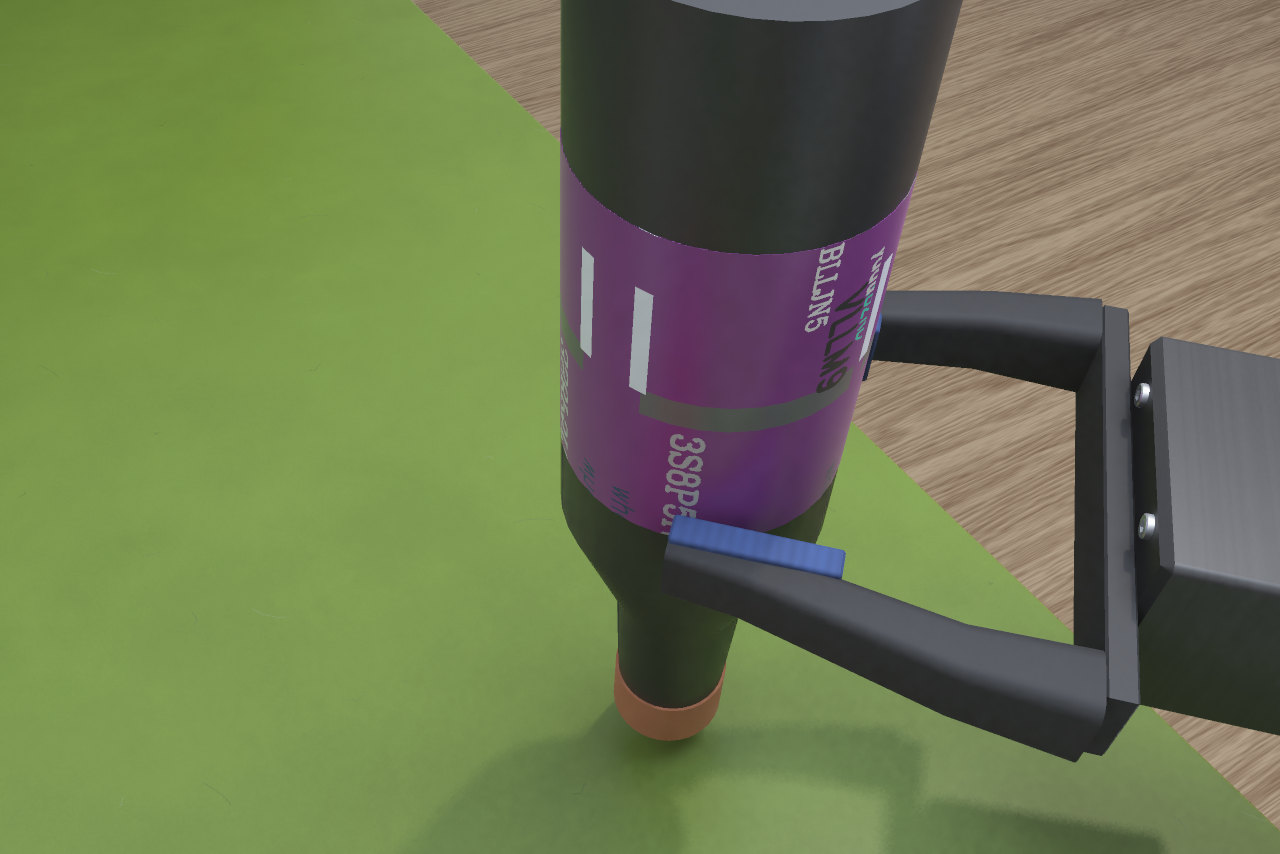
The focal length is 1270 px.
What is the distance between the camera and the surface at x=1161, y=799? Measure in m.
about 0.350 metres
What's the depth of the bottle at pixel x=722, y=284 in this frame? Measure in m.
about 0.199 metres
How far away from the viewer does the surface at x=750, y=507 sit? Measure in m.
about 0.245 metres
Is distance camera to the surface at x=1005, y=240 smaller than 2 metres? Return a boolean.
true
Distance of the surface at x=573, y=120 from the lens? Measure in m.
about 0.197 metres
